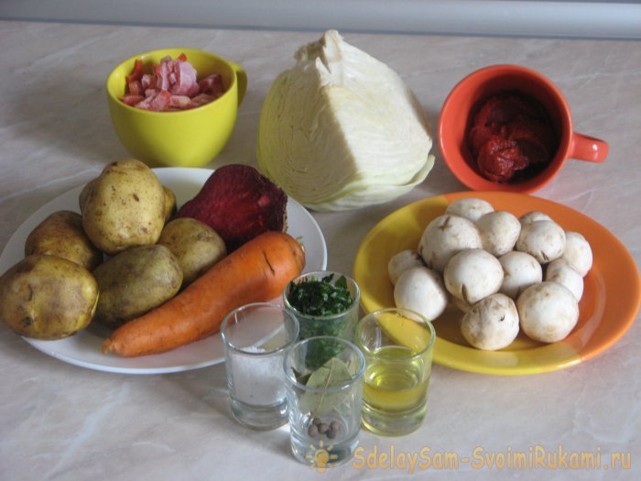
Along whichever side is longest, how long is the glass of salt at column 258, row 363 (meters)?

approximately 0.078 metres

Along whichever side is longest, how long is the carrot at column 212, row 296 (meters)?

approximately 0.148 metres

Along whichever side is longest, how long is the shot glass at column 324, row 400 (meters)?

approximately 0.079 metres

